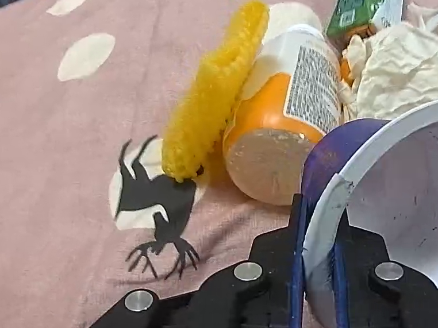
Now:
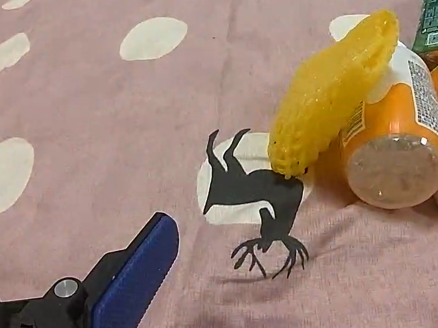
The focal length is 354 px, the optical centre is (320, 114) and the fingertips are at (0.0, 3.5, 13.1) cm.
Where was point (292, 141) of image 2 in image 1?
[174, 145]
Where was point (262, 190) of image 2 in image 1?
[164, 194]
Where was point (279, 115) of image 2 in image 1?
[169, 120]
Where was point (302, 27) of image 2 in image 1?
[219, 25]
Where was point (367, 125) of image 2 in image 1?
[237, 123]
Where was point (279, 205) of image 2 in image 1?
[174, 209]
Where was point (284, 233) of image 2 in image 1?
[176, 235]
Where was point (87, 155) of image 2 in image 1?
[26, 176]
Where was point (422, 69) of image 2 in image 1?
[317, 54]
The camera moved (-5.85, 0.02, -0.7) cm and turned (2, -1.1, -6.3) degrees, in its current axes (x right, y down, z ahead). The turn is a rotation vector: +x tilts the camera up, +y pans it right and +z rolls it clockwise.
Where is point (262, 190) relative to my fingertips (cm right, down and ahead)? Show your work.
Same point in image 1: (164, 194)
Lens distortion: too large to triangulate
Depth by eye ≈ 18.5 cm
Right of the camera = (x − centre x) × depth ÷ focal length = (262 − 320) × 18.5 ÷ 354 = -3.0 cm
Down from the camera = (y − centre y) × depth ÷ focal length = (190 − 114) × 18.5 ÷ 354 = 4.0 cm
From the fingertips = (right, down, depth) − fingertips = (-3.0, 4.0, 18.5) − (0.0, 3.5, 13.1) = (-3.0, 0.5, 5.4) cm
Between the fingers? no
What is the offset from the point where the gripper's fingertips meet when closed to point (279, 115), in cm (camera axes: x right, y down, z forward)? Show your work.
Same point in image 1: (169, 120)
Lens distortion: too large to triangulate
Depth by eye ≈ 19.3 cm
Right of the camera = (x − centre x) × depth ÷ focal length = (279 − 320) × 19.3 ÷ 354 = -2.2 cm
Down from the camera = (y − centre y) × depth ÷ focal length = (115 − 114) × 19.3 ÷ 354 = 0.1 cm
From the fingertips = (right, down, depth) − fingertips = (-2.2, 0.1, 19.3) − (0.0, 3.5, 13.1) = (-2.2, -3.4, 6.2) cm
Between the fingers? no
